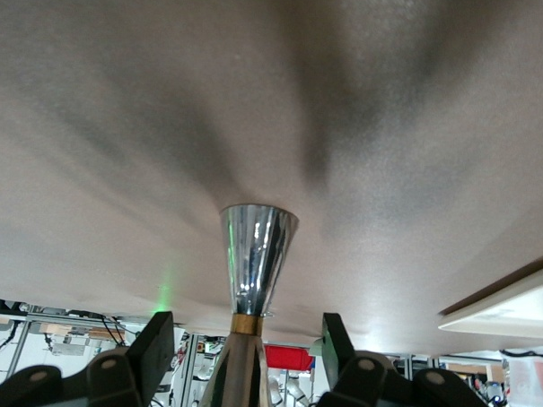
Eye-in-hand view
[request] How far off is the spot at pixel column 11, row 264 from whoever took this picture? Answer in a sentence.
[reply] The camera is 367 mm from the spot at pixel column 11, row 264.
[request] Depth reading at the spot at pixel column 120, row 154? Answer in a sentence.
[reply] I'd estimate 128 mm.
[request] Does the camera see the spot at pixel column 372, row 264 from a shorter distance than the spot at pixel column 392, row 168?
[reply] no
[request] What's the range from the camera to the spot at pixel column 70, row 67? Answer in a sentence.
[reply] The depth is 89 mm.
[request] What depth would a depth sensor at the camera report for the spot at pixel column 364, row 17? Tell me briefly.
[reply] Around 69 mm.
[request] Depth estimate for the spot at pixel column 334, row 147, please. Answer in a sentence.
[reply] The spot at pixel column 334, row 147 sits about 112 mm away.
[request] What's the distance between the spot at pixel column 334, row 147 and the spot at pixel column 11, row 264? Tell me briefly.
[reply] Around 403 mm, point to point.
